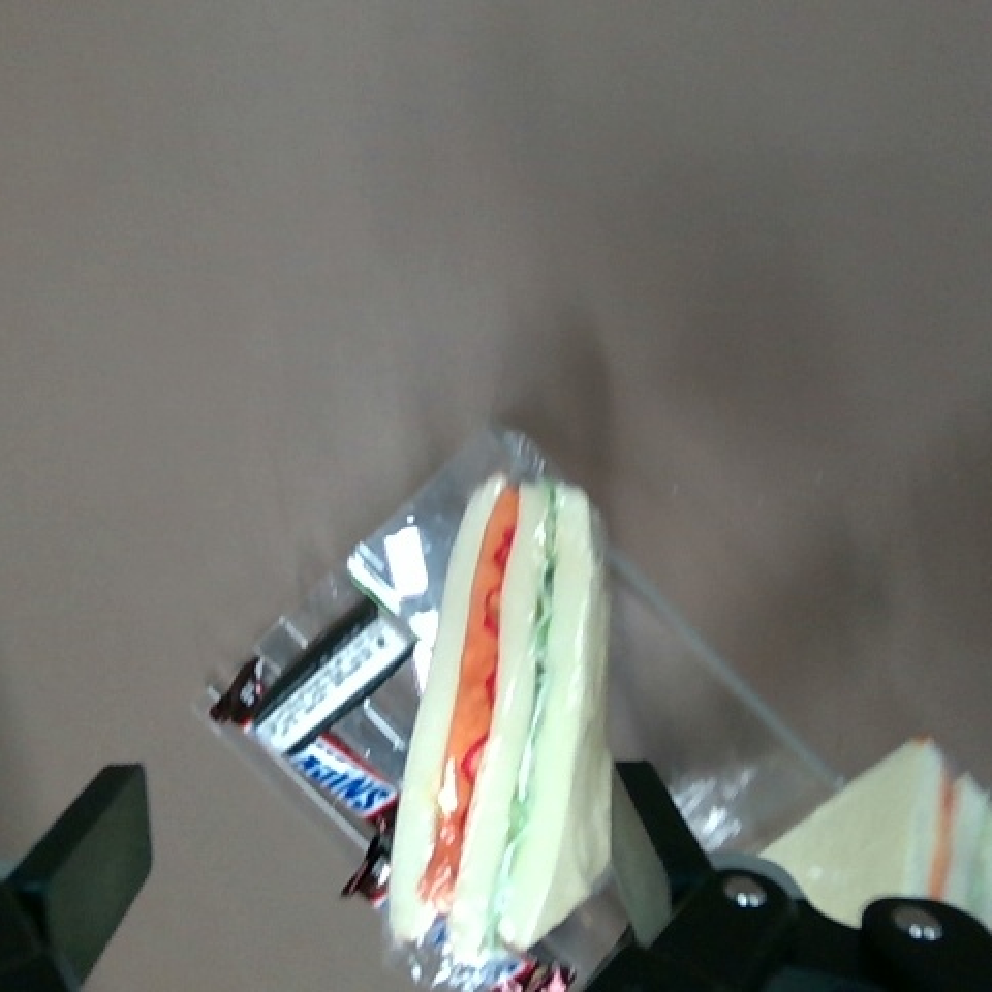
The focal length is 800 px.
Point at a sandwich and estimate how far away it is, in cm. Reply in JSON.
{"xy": [503, 817], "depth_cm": 23.0}
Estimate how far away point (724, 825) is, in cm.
46.7
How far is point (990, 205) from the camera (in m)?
0.408
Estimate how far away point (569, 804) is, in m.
0.231
